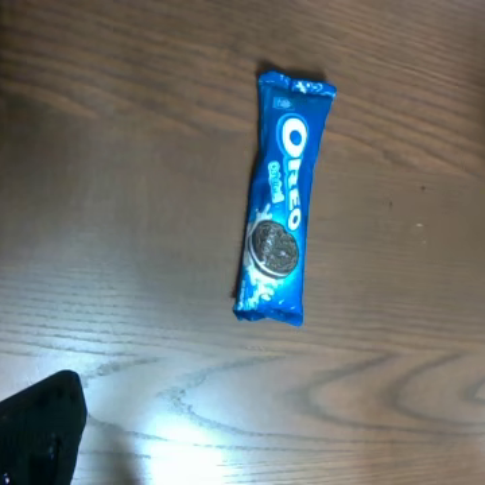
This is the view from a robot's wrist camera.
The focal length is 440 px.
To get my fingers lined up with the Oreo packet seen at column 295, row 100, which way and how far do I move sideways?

About 5 mm to the right, I think.

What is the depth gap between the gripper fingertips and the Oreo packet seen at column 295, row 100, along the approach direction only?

The Oreo packet seen at column 295, row 100: 286 mm.

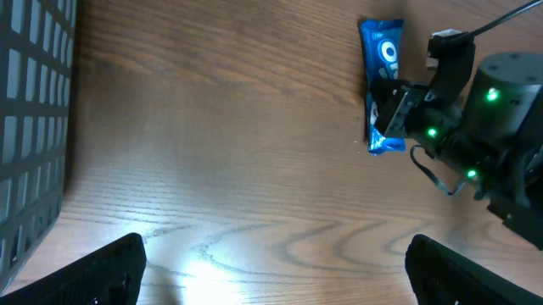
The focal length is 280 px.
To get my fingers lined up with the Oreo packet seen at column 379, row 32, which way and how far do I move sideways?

About 152 mm to the right, I think.

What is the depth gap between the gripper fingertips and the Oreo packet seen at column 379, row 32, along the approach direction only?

The Oreo packet seen at column 379, row 32: 359 mm.

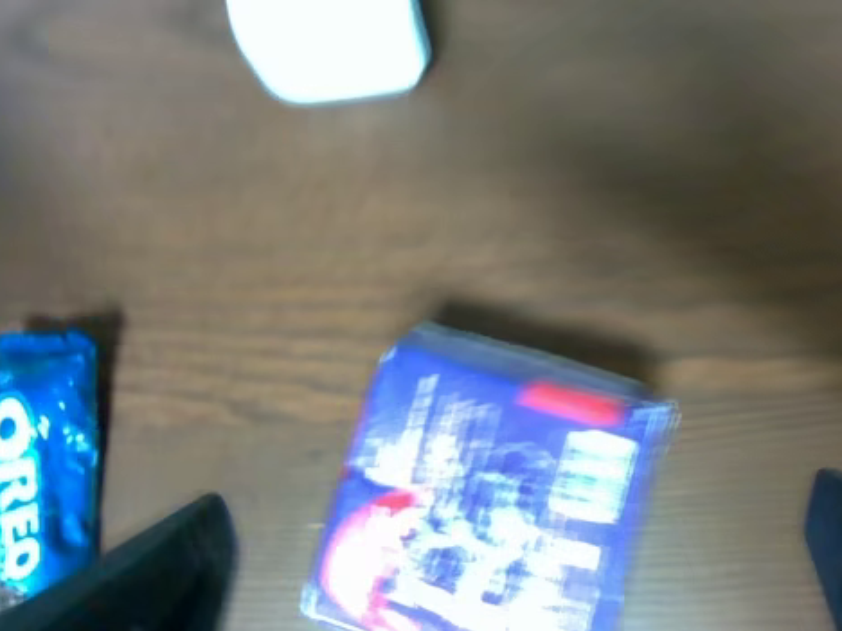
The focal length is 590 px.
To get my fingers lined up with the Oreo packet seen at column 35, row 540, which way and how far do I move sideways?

About 227 mm to the left, I think.

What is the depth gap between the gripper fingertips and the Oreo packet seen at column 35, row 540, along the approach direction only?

The Oreo packet seen at column 35, row 540: 136 mm.

